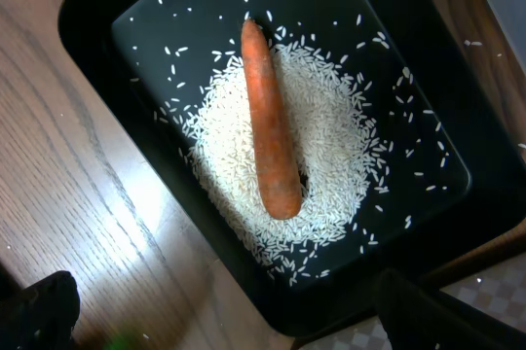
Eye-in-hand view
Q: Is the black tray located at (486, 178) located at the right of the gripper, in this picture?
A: Yes
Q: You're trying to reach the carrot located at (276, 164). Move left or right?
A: Looks like right.
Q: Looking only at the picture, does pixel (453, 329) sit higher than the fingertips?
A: No.
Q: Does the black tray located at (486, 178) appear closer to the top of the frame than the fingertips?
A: Yes.
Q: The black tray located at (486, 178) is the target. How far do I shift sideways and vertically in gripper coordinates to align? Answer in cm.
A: Go 18.0 cm right and 2.4 cm down.
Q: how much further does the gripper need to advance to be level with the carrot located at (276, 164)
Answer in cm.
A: 12.1 cm or so.
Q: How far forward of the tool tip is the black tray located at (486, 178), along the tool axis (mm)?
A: 121 mm along the approach axis.
